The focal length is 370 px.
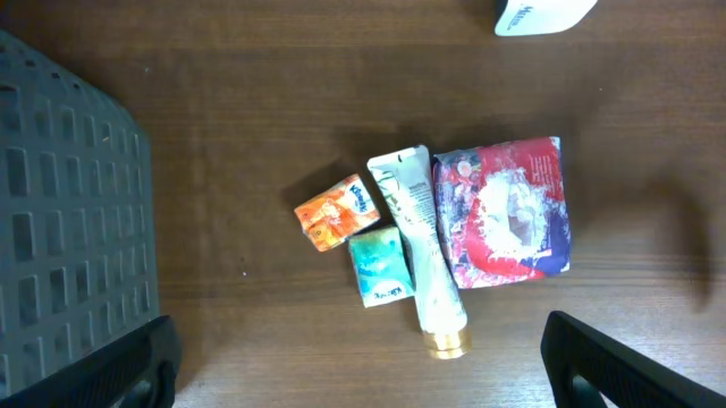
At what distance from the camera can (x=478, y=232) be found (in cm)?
34.6

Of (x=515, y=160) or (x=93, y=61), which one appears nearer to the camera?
(x=515, y=160)

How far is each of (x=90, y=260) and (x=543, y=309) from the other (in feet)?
1.422

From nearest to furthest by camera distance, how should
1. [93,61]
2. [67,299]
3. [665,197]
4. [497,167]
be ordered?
[67,299], [497,167], [93,61], [665,197]

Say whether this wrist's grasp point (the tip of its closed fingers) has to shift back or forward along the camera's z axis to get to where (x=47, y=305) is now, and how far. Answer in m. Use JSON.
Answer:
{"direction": "forward", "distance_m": 0.126}

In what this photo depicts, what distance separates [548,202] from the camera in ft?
1.128

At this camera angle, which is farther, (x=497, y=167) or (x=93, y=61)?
(x=93, y=61)

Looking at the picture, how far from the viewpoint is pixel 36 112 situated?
0.224 meters

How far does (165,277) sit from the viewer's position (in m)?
0.393

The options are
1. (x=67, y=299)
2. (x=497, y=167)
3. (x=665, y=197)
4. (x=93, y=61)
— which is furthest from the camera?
(x=665, y=197)

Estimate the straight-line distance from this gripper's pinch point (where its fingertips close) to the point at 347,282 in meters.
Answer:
0.309

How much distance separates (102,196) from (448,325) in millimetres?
325

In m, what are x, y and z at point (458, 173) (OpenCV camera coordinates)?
(0.089, -0.029, 0.346)

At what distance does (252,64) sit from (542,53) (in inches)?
12.45

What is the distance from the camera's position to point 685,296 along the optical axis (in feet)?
1.356

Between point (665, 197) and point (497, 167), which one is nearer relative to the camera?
point (497, 167)

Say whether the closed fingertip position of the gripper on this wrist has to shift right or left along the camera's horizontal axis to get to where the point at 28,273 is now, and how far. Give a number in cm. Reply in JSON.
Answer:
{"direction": "left", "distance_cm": 19.1}

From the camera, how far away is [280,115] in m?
0.393

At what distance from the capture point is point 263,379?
0.399 meters

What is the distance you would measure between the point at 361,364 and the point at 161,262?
0.242 m

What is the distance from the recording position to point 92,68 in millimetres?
385

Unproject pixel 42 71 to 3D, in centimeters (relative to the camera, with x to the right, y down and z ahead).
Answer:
(-20.9, -8.7, 23.7)

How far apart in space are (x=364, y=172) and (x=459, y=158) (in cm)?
10.3

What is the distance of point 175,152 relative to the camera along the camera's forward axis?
1.280 ft

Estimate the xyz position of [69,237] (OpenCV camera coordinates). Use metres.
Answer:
(-0.200, 0.022, 0.248)

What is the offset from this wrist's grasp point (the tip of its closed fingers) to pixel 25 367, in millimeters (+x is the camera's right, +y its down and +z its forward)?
(-185, 56, 106)

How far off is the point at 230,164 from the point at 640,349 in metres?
0.501
